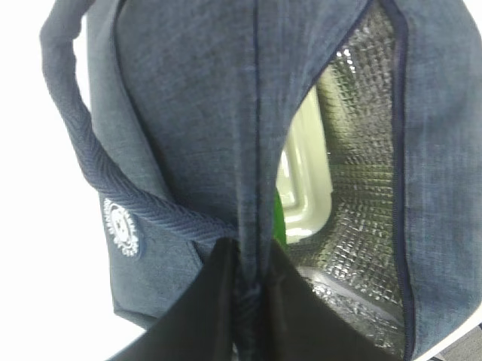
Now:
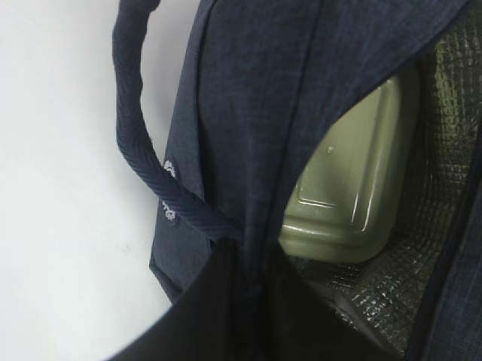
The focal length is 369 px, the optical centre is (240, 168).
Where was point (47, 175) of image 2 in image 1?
out of view
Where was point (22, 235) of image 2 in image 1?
out of view
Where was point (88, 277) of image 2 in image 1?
out of view
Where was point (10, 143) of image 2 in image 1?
out of view
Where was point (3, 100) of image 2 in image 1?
out of view
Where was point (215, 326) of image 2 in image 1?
on the gripper
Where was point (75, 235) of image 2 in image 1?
out of view
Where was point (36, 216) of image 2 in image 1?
out of view
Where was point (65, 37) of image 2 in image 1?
out of view
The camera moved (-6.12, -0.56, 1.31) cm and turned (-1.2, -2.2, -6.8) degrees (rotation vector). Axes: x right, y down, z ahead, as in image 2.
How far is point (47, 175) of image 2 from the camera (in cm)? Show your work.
In image 1: out of view, so can't triangulate
Estimated depth ≈ 21.8 cm
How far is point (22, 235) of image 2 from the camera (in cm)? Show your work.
In image 1: out of view, so can't triangulate
Estimated depth ≈ 21.9 cm
